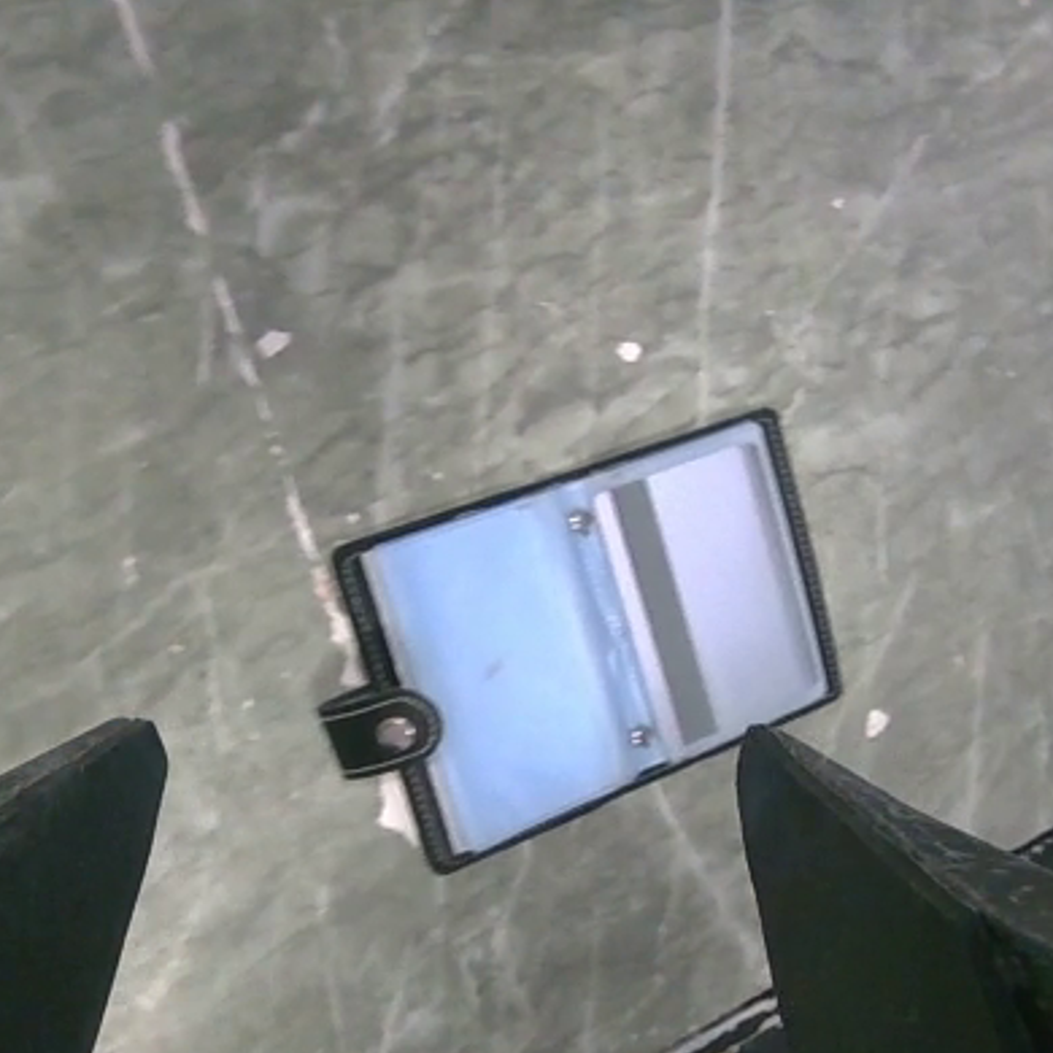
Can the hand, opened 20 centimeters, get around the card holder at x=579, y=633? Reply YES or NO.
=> YES.
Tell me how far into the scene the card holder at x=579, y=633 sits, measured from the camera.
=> 327 millimeters.
